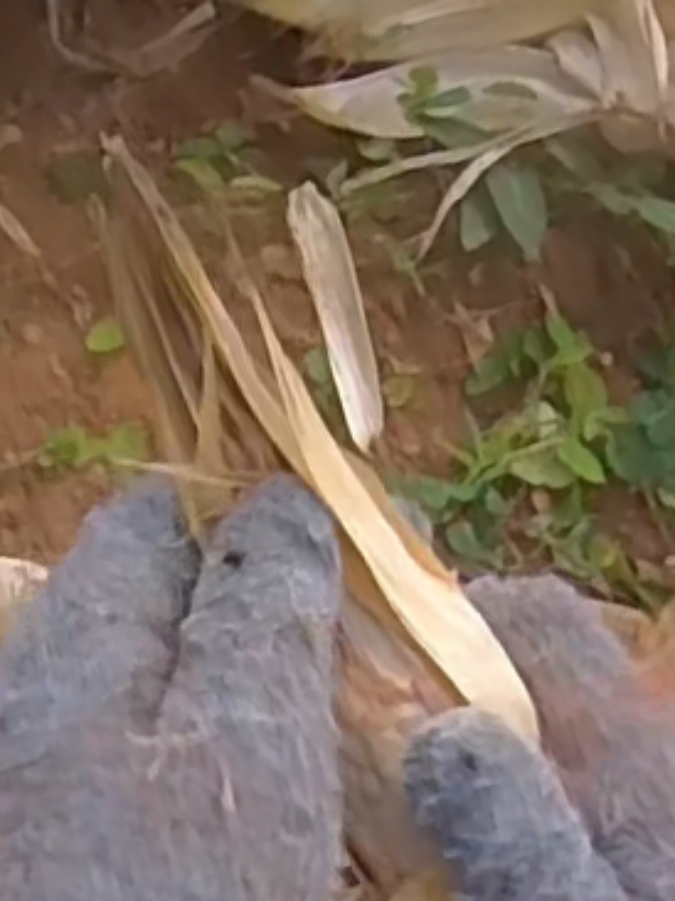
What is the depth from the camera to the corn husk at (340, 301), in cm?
86.7
